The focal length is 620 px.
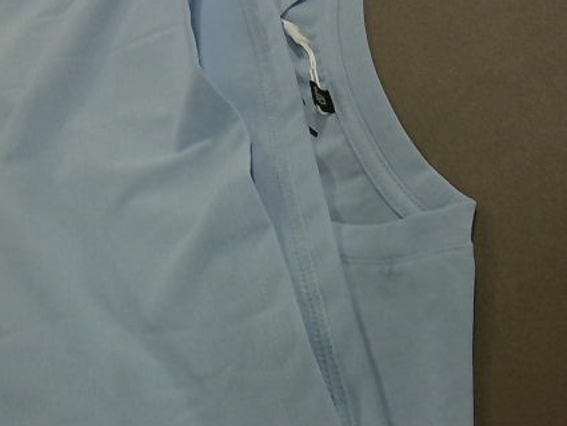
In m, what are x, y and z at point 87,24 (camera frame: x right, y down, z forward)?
(-0.129, -0.124, 0.404)

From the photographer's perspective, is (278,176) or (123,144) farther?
(123,144)

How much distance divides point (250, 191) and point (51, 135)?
0.151m

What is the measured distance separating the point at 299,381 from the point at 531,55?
0.176m

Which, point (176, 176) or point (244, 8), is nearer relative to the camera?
point (176, 176)

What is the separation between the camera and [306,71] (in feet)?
1.064

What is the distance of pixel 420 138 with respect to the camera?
28.1 cm

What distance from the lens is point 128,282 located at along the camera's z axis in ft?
0.997

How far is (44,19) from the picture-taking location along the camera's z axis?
1.435 ft

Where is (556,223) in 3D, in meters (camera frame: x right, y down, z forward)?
(0.106, 0.004, 0.241)

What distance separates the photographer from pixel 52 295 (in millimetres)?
318

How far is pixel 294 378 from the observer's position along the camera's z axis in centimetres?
25.1

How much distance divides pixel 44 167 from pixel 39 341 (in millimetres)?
106

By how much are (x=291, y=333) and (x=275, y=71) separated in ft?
0.473

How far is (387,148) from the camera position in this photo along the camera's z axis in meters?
0.284

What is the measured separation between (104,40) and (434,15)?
21.3 centimetres

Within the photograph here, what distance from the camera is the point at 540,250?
0.239m

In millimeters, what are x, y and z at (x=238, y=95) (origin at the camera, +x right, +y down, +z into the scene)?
(-24, -63, 332)

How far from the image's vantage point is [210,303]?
0.281 meters

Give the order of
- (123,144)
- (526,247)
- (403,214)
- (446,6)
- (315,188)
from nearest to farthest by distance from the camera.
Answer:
(526,247) → (403,214) → (315,188) → (446,6) → (123,144)

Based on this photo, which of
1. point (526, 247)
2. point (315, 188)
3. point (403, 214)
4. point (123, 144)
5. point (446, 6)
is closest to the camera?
point (526, 247)

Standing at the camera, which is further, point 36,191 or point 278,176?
point 36,191

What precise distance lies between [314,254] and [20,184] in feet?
0.635
